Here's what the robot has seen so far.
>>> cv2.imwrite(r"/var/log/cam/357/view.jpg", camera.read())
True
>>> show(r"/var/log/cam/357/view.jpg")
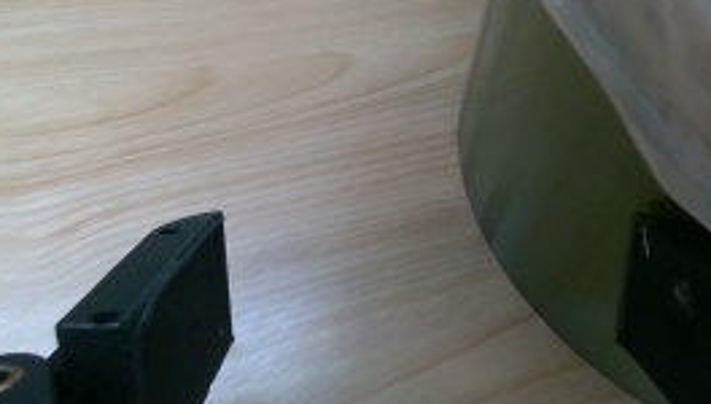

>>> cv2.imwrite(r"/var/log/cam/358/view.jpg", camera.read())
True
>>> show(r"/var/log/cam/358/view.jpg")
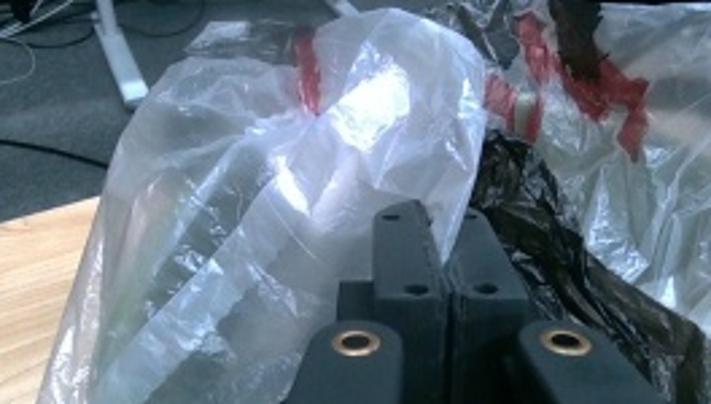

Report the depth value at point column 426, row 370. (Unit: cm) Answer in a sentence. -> Looking through the camera, point column 426, row 370 is about 8.0 centimeters away.
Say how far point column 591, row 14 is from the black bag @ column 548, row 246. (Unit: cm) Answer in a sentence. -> The Euclidean distance from point column 591, row 14 to the black bag @ column 548, row 246 measures 8.6 centimeters.
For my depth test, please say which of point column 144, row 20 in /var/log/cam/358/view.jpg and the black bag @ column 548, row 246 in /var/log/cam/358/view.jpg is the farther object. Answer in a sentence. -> Of the two, point column 144, row 20 in /var/log/cam/358/view.jpg and the black bag @ column 548, row 246 in /var/log/cam/358/view.jpg, the farther is point column 144, row 20 in /var/log/cam/358/view.jpg.
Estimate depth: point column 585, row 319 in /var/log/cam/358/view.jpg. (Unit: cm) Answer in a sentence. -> Looking through the camera, point column 585, row 319 in /var/log/cam/358/view.jpg is about 20.2 centimeters away.
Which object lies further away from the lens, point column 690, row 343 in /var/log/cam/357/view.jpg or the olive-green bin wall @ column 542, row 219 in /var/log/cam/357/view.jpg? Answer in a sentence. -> Ranking point column 690, row 343 in /var/log/cam/357/view.jpg and the olive-green bin wall @ column 542, row 219 in /var/log/cam/357/view.jpg by depth, the farther comes out as the olive-green bin wall @ column 542, row 219 in /var/log/cam/357/view.jpg.
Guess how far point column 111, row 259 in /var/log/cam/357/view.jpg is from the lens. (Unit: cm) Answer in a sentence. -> The distance between the lens and point column 111, row 259 in /var/log/cam/357/view.jpg is 13.5 centimeters.
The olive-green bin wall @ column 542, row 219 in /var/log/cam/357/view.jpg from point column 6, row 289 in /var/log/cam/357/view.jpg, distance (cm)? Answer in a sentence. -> The real-world distance between the olive-green bin wall @ column 542, row 219 in /var/log/cam/357/view.jpg and point column 6, row 289 in /var/log/cam/357/view.jpg is approximately 12.0 centimeters.
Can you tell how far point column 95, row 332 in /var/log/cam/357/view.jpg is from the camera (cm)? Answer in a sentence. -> From the lens, point column 95, row 332 in /var/log/cam/357/view.jpg is about 6.5 centimeters away.
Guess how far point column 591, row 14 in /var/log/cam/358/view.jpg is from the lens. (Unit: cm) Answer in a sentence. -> Point column 591, row 14 in /var/log/cam/358/view.jpg has a depth from the camera of 21.3 centimeters.
